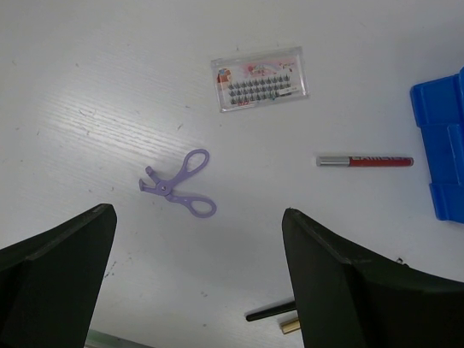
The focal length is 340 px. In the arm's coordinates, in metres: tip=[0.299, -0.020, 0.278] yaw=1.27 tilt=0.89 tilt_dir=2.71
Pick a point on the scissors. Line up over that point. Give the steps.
Scissors: at (164, 188)
Where the gripper would land: (173, 189)
Offset right in the image ≈ -0.010 m
Offset up in the image ≈ 0.001 m
Image right, in the arm's axes = (cos(yaw), sin(yaw)) = (cos(1.27), sin(1.27)) = (0.296, 0.955)
Image up, in the arm's axes = (-sin(yaw), cos(yaw)) = (-0.955, 0.296)
Move = offset right × image right + offset up × image up = -0.010 × (0.296, 0.955) + 0.001 × (-0.955, 0.296) = (-0.004, -0.009) m
New position = tip + move = (0.299, -0.020) + (-0.004, -0.009) = (0.295, -0.029) m
Distance to move = √((-0.004)² + (-0.009)²) = 0.010 m
Lined up to begin with (within 0.02 m)? 0.010 < 0.02, so yes
